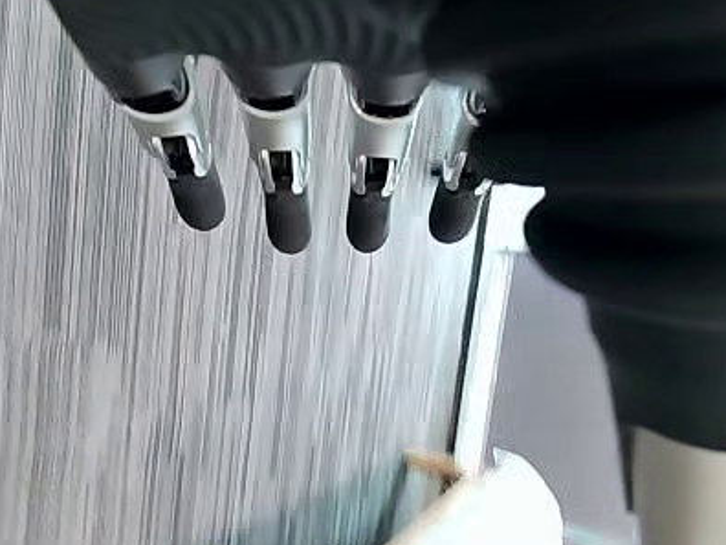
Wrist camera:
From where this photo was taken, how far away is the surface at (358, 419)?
1356 millimeters.
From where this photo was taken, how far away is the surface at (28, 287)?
642 millimeters.
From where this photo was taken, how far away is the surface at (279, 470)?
1071 millimeters.
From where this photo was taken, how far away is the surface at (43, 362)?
656 millimeters.
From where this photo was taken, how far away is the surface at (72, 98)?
686 millimeters.
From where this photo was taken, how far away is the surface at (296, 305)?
1095 millimeters.
